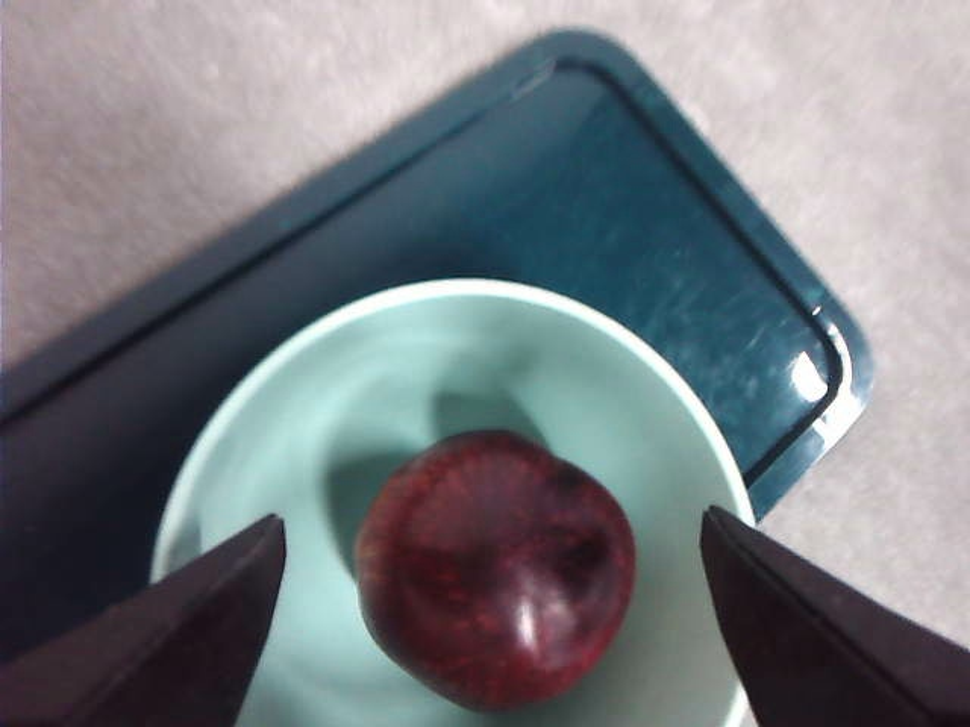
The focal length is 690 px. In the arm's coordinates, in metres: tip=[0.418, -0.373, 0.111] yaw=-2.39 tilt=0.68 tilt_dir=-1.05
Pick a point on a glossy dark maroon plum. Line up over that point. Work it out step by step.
Glossy dark maroon plum: at (496, 552)
Spot straight below the gripper: (484, 535)
Offset right in the picture: about 0.002 m
Offset up in the picture: about -0.003 m
Picture right, in the arm's axes = (cos(yaw), sin(yaw)) = (cos(-2.39), sin(-2.39)) = (-0.731, -0.683)
Picture up, in the arm's axes = (-sin(yaw), cos(yaw)) = (0.683, -0.731)
Move = offset right * picture right + offset up * picture up = 0.002 * (-0.731, -0.683) + (-0.003) * (0.683, -0.731) = (-0.004, 0.001) m
Goal = tip + move = (0.418, -0.373) + (-0.004, 0.001) = (0.414, -0.372) m
Length of the move = sqrt((-0.004)^2 + 0.001^2) = 0.004 m
Already lined up (within 0.02 m)? 0.004 < 0.02, so yes
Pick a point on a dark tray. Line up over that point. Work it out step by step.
Dark tray: at (556, 174)
Spot straight below the gripper: (484, 535)
Offset right in the picture: about 0.032 m
Offset up in the picture: about 0.119 m
Picture right, in the arm's axes = (cos(yaw), sin(yaw)) = (cos(-2.39), sin(-2.39)) = (-0.731, -0.683)
Picture up, in the arm's axes = (-sin(yaw), cos(yaw)) = (0.683, -0.731)
Move = offset right * picture right + offset up * picture up = 0.032 * (-0.731, -0.683) + 0.119 * (0.683, -0.731) = (0.058, -0.109) m
Goal = tip + move = (0.418, -0.373) + (0.058, -0.109) = (0.476, -0.482) m
Length of the move = sqrt(0.058^2 + (-0.109)^2) = 0.123 m
Already lined up (within 0.02 m)? 0.123 >= 0.02, so no
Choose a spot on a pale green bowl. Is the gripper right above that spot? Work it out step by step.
Pale green bowl: at (409, 367)
Spot straight below the gripper: (484, 535)
Offset right in the picture: about -0.014 m
Offset up in the picture: about 0.046 m
Picture right, in the arm's axes = (cos(yaw), sin(yaw)) = (cos(-2.39), sin(-2.39)) = (-0.731, -0.683)
Picture up, in the arm's axes = (-sin(yaw), cos(yaw)) = (0.683, -0.731)
Move = offset right * picture right + offset up * picture up = -0.014 * (-0.731, -0.683) + 0.046 * (0.683, -0.731) = (0.042, -0.024) m
Goal = tip + move = (0.418, -0.373) + (0.042, -0.024) = (0.460, -0.397) m
Length of the move = sqrt(0.042^2 + (-0.024)^2) = 0.048 m
Lined up (within 0.02 m)? 0.048 >= 0.02, so no
